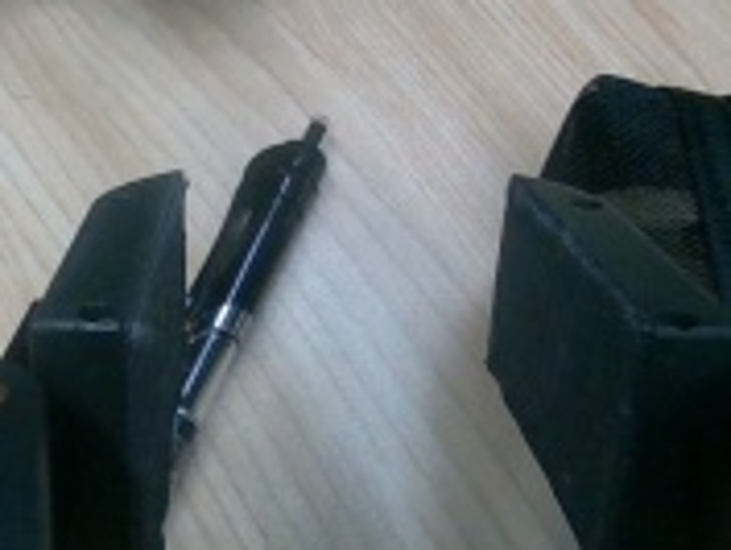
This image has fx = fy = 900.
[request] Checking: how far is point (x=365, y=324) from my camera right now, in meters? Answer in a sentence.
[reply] From the lens, point (x=365, y=324) is about 0.19 m away.
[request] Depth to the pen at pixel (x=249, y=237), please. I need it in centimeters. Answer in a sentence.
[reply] The depth of the pen at pixel (x=249, y=237) is 19 cm.
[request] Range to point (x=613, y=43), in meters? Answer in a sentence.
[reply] The distance from the camera to point (x=613, y=43) is 0.24 m.
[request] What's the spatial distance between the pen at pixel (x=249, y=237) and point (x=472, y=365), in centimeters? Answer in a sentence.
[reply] The distance of the pen at pixel (x=249, y=237) from point (x=472, y=365) is about 5 cm.
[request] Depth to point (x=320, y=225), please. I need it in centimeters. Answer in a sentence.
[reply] The camera is separated from point (x=320, y=225) by 20 cm.
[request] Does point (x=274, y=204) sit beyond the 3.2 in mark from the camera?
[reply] yes
